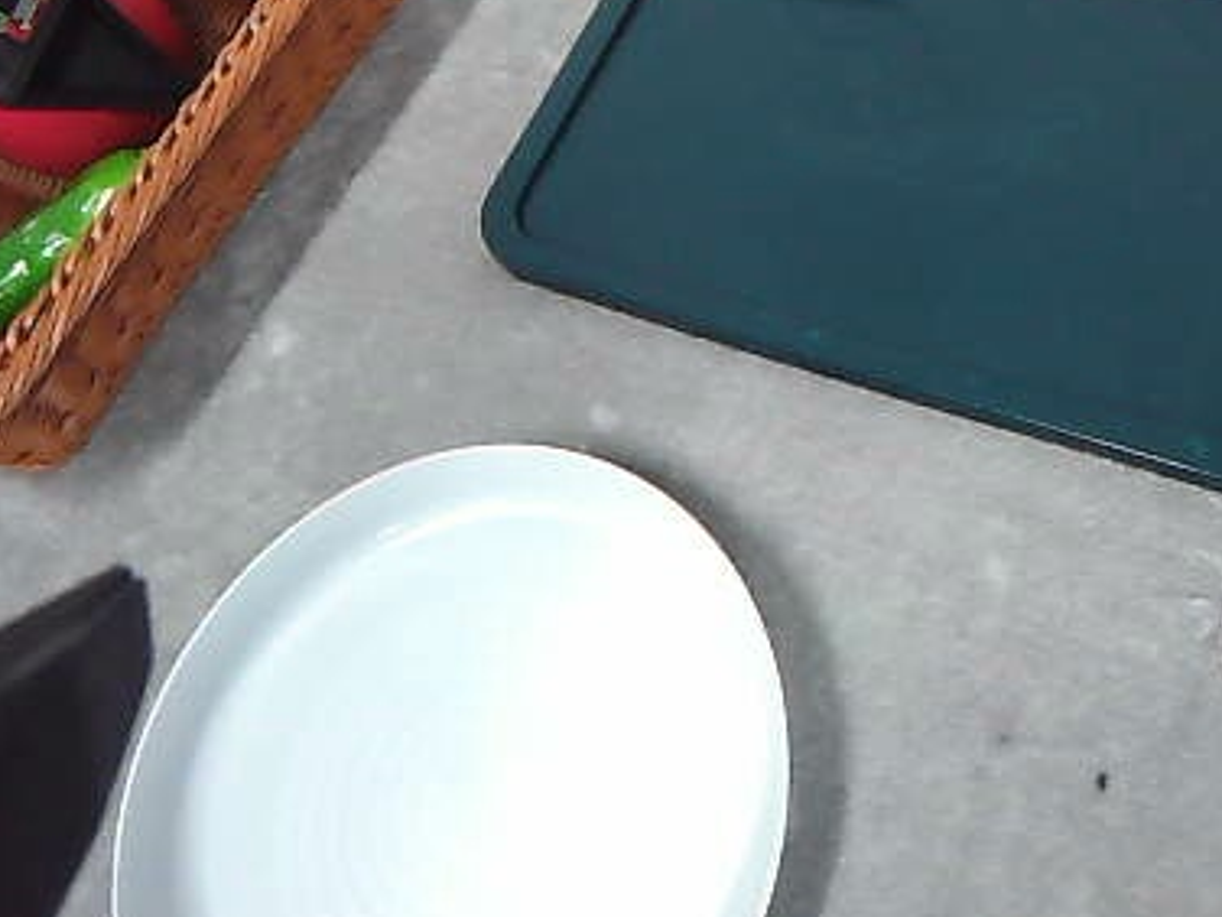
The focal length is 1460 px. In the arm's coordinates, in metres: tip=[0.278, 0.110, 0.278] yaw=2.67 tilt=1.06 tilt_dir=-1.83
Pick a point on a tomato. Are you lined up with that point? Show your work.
Tomato: at (17, 125)
Where the gripper would land, going straight down: below the image
Error right in the image ≈ -0.301 m
Error up in the image ≈ 0.284 m
Image right, in the arm's axes = (cos(yaw), sin(yaw)) = (cos(2.67), sin(2.67)) = (-0.891, 0.454)
Image up, in the arm's axes = (-sin(yaw), cos(yaw)) = (-0.454, -0.891)
Move = error right * image right + error up * image up = -0.301 * (-0.891, 0.454) + 0.284 * (-0.454, -0.891) = (0.139, -0.390) m
Target = tip + move = (0.278, 0.110) + (0.139, -0.390) = (0.417, -0.280) m
Distance to move = sqrt(0.139^2 + (-0.390)^2) = 0.414 m
Lined up (within 0.02 m)? 0.414 >= 0.02, so no
